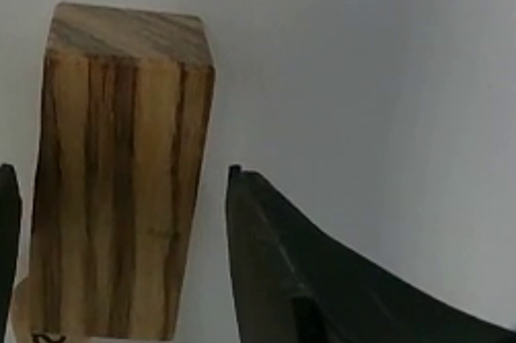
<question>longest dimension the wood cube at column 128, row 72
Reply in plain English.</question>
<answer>6.4 centimeters or so.</answer>
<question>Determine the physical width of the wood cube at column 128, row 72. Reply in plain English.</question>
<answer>roughly 2.8 centimeters</answer>
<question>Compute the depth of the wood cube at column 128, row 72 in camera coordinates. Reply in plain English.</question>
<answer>Estimated at 13.6 centimeters.</answer>
